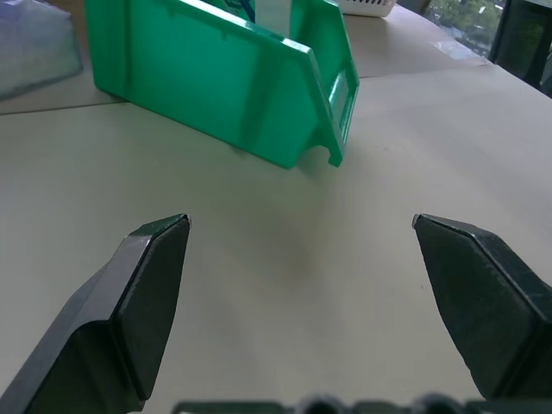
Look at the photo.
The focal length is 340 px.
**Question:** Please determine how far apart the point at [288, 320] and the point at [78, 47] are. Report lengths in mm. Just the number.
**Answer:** 212

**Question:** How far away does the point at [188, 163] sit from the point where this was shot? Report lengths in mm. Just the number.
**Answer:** 205

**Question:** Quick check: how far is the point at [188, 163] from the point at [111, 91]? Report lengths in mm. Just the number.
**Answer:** 73

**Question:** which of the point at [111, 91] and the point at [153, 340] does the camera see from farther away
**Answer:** point at [111, 91]

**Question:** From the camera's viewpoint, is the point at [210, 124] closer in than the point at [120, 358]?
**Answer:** No

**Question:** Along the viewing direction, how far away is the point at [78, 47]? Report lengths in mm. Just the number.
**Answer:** 215

